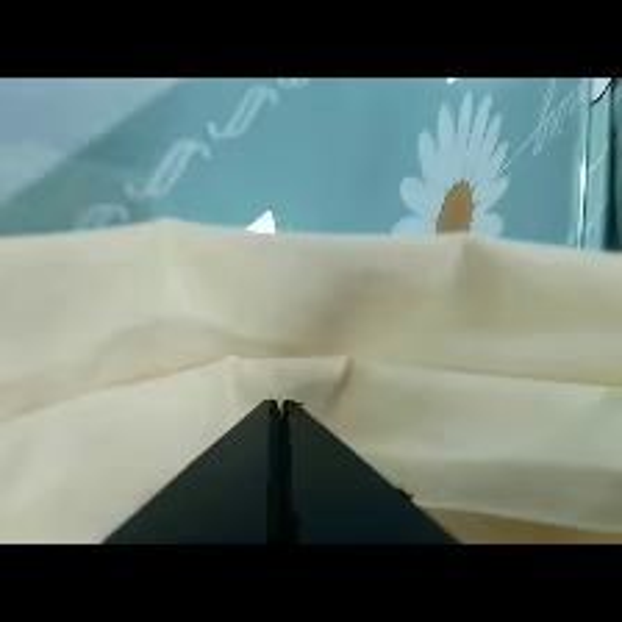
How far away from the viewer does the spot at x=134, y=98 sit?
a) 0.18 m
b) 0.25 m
a) 0.18 m
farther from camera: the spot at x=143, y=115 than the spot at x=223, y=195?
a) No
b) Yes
a) No
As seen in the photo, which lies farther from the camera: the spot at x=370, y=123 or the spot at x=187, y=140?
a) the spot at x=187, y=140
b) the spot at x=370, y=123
b) the spot at x=370, y=123
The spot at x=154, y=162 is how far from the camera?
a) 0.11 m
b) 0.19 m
b) 0.19 m
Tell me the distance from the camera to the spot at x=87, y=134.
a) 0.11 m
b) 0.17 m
b) 0.17 m
